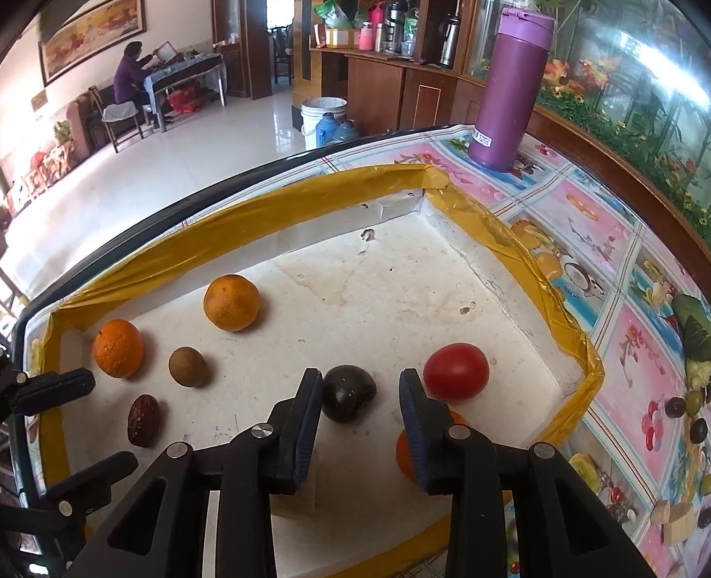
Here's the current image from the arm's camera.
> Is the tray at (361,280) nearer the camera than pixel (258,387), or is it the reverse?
pixel (258,387)
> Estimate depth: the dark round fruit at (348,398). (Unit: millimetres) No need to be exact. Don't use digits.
one hundred twenty-one millimetres
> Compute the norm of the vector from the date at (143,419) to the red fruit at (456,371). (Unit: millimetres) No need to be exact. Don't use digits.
one hundred sixty-one millimetres
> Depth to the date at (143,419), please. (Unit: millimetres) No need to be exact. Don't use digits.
one hundred eight millimetres
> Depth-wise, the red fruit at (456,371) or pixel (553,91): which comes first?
the red fruit at (456,371)
